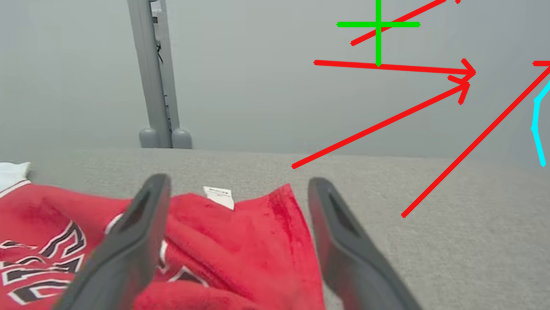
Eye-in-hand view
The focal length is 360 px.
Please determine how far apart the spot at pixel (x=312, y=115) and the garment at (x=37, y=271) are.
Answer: 56.7 cm.
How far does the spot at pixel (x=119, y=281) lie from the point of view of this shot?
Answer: 6.9 cm.
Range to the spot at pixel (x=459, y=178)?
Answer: 37.6 cm.
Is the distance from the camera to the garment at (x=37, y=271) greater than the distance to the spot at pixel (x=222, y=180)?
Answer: Nope.
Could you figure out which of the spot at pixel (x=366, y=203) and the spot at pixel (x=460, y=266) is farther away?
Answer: The spot at pixel (x=366, y=203).
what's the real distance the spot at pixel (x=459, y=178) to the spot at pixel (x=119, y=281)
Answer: 37.8 cm.
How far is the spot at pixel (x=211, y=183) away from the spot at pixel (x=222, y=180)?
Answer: 1.1 cm.
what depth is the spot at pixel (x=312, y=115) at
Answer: 68.7 cm.
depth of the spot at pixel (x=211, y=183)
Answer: 34.2 cm.
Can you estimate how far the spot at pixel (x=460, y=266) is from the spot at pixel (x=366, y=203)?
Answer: 8.9 cm.
